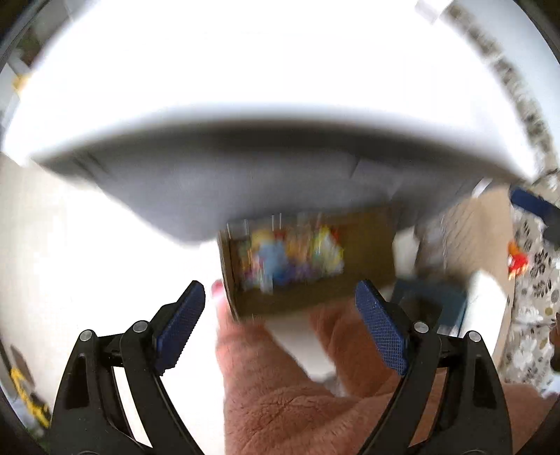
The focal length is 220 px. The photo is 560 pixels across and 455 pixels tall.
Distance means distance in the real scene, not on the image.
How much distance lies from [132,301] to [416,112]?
1.00 m

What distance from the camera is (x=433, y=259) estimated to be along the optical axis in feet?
2.58

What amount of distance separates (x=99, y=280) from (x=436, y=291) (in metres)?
1.35

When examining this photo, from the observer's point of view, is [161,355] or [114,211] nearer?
[161,355]

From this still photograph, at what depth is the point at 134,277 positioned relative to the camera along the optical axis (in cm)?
71.4

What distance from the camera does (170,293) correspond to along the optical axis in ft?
2.42

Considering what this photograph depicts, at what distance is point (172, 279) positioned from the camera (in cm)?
74.4

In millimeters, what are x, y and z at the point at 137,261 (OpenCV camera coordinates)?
(-584, 136, 722)

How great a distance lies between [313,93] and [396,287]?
34.25 inches

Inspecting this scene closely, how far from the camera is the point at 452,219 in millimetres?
679

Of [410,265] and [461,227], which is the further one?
[410,265]

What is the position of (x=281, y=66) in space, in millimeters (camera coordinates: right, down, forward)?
(0, -76, 81)

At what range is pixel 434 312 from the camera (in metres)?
0.58

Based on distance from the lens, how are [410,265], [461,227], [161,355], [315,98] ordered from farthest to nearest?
[410,265]
[461,227]
[315,98]
[161,355]

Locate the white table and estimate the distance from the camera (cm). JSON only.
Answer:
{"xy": [244, 87], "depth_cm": 7.9}

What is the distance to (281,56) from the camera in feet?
0.27

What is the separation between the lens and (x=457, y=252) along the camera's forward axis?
2.145 feet

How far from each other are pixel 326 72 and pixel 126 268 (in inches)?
37.11
